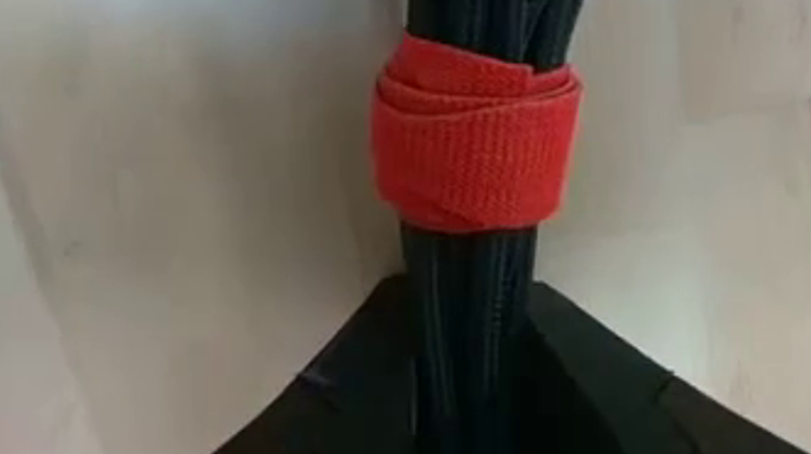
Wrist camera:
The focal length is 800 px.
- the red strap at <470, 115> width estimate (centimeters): 2.1
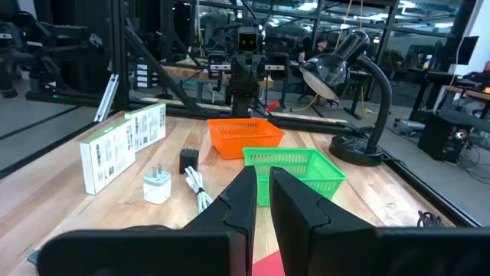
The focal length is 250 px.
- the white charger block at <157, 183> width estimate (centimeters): 3.9
